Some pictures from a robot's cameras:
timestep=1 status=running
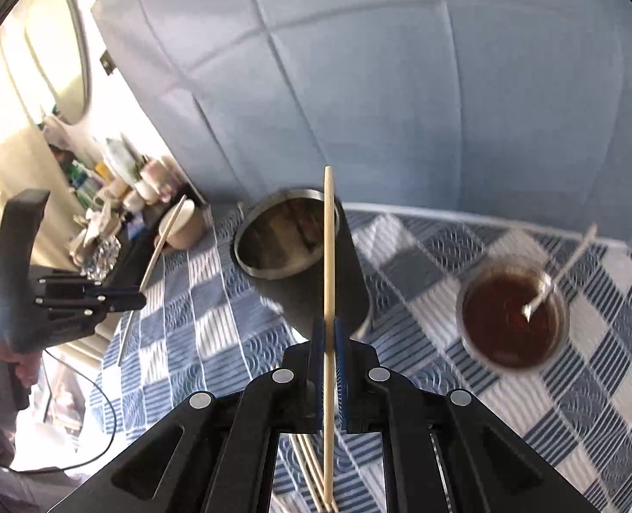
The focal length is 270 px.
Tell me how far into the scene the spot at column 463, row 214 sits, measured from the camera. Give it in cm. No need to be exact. 35
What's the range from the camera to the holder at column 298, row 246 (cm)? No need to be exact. 28
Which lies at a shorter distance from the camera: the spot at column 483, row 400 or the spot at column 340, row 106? spot at column 483, row 400
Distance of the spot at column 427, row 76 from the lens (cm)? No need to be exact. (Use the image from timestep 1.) 22
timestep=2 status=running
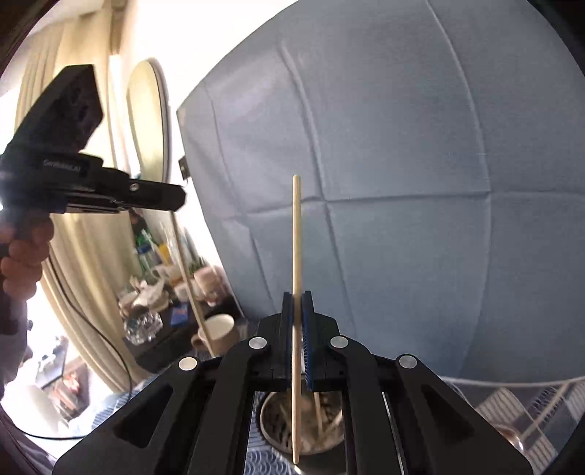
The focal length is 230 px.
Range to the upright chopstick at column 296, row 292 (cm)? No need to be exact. 12
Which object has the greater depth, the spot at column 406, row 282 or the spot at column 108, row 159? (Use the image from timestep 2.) spot at column 108, row 159
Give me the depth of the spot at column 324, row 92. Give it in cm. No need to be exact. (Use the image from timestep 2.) 22
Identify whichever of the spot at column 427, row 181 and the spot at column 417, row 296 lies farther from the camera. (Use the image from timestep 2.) spot at column 417, row 296
